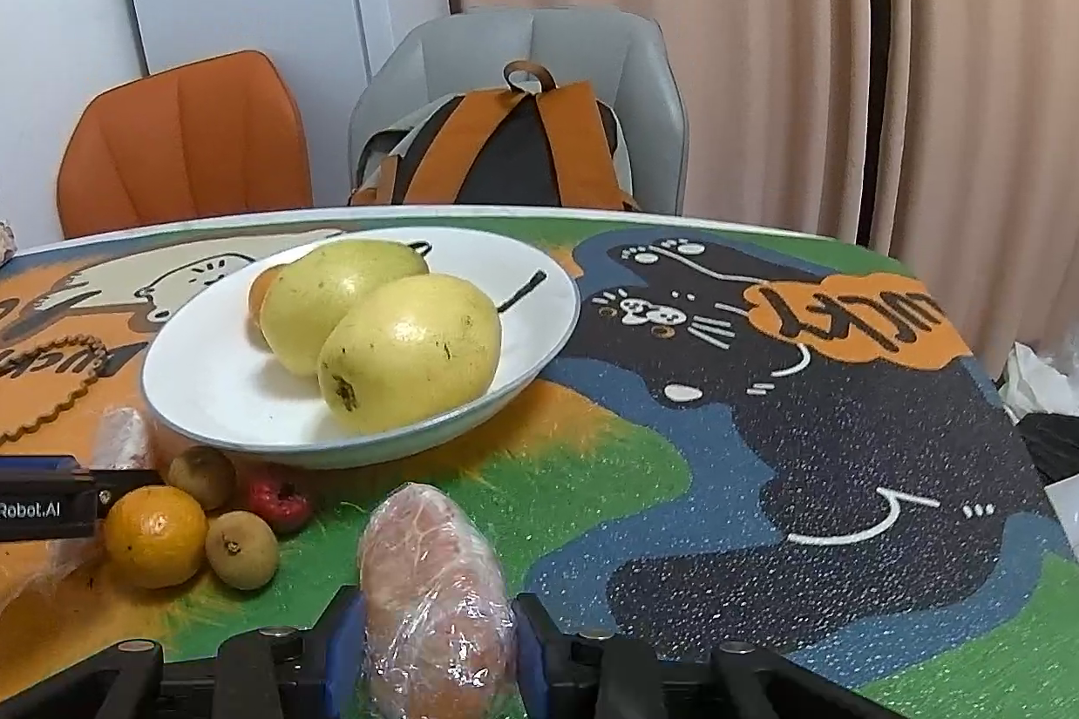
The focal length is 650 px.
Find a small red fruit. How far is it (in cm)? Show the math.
Position in the image: (271, 495)
Opposite edges: (251, 468), (298, 530)
Apparent size = √((298 - 251)² + (530 - 468)²) = 78 px
Physical size ≈ 2.9 cm
Depth = focal length · physical size / apparent size = 650 · 2.9 / 78 = 24.2 cm
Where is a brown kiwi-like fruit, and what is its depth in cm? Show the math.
Position in the image: (241, 546)
Opposite edges: (224, 514), (260, 587)
Apparent size = √((260 - 224)² + (587 - 514)²) = 81 px
Physical size ≈ 2.8 cm
Depth = focal length · physical size / apparent size = 650 · 2.8 / 81 = 22.5 cm
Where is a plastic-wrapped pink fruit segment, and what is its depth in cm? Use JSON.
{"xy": [440, 633], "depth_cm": 12.5}
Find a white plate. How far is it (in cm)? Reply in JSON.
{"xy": [213, 381], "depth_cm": 30.3}
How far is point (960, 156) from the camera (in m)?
1.037
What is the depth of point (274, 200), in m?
1.042
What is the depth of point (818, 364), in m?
0.289
